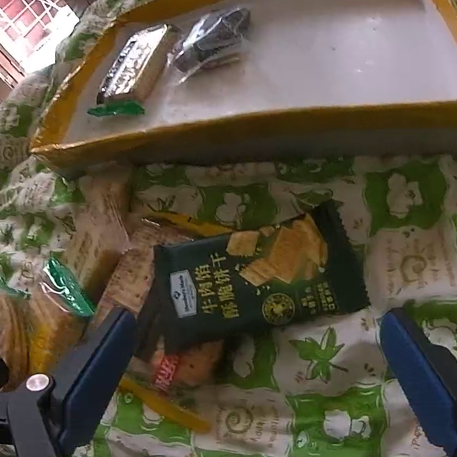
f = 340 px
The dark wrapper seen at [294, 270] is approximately five centimetres in width.
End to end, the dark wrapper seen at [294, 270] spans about nine centimetres.
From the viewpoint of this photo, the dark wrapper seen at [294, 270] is fifteen centimetres away.
